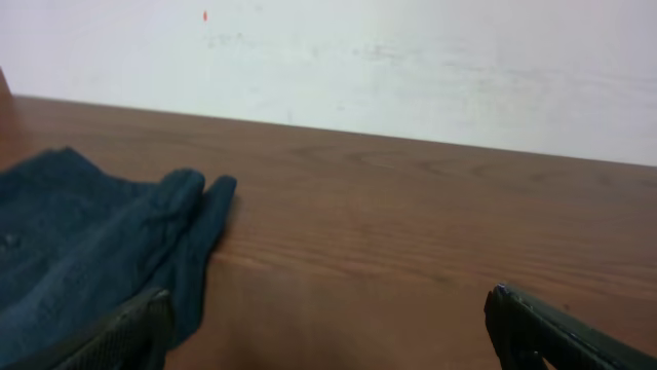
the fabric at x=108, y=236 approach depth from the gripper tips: 13 cm
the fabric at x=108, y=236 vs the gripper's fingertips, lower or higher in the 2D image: higher
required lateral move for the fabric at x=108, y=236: left
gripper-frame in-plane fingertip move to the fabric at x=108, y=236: left by 16 cm / down by 7 cm
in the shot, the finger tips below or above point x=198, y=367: above
